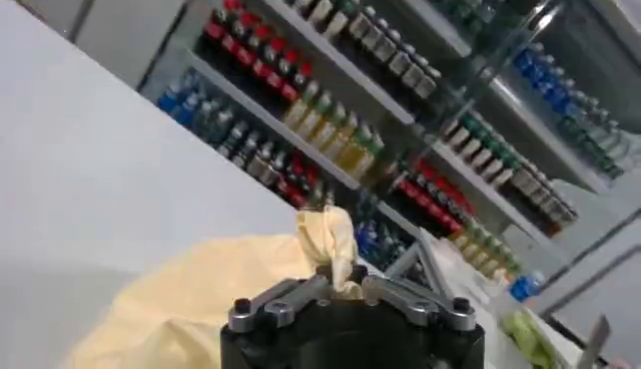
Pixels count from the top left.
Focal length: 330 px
point (87, 91) depth (from camera): 497 mm
depth reading for point (290, 222): 628 mm
point (624, 239) distance from viewpoint: 2287 mm
more distant: point (97, 138) or point (219, 92): point (219, 92)
dist point (290, 222) to point (624, 239): 2745 mm
camera range to point (94, 128): 444 mm
